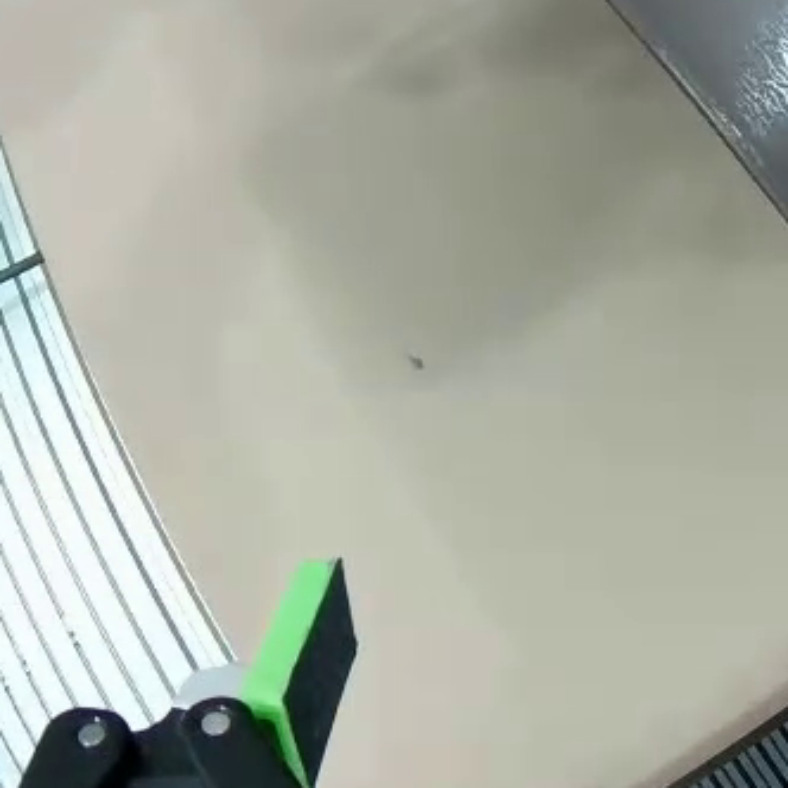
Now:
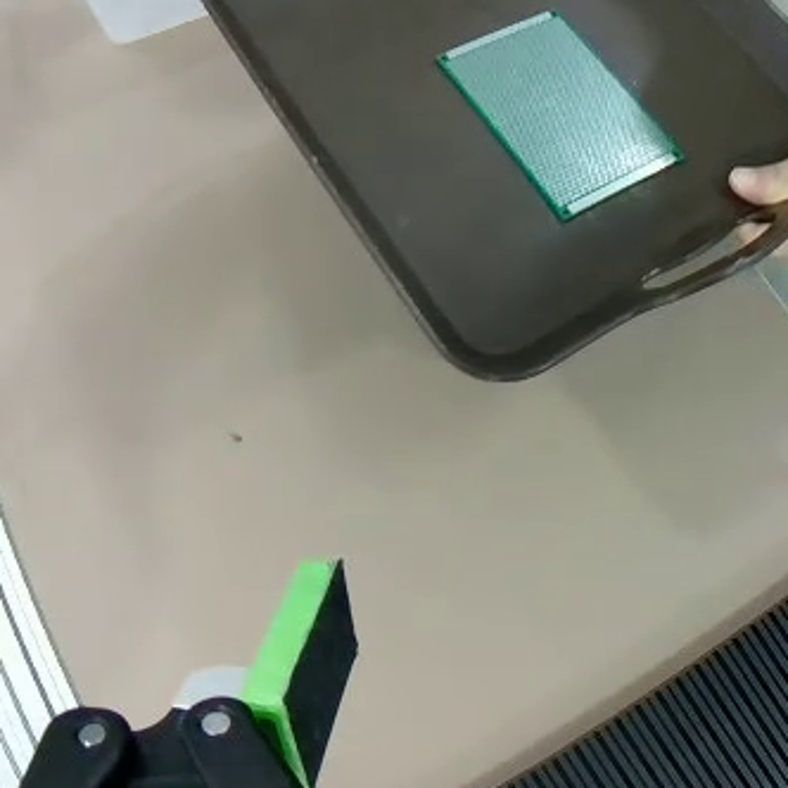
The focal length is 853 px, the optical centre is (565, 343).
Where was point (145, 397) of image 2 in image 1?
[297, 321]
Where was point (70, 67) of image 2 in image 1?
out of view
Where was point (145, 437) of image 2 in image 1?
[301, 369]
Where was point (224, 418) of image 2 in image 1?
[395, 339]
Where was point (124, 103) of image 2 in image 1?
out of view
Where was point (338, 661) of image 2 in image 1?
on the gripper
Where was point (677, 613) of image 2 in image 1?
out of view
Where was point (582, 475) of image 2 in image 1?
out of view
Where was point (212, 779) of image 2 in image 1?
on the gripper
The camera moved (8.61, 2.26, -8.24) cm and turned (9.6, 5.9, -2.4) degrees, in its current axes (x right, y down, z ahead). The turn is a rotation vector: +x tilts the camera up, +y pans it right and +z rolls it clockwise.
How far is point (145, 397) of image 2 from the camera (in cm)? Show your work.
In image 1: (297, 321)
Lens distortion: too large to triangulate
Depth ~ 56.3 cm
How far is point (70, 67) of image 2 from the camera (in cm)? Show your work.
In image 1: out of view, so can't triangulate
Depth ~ 65.8 cm
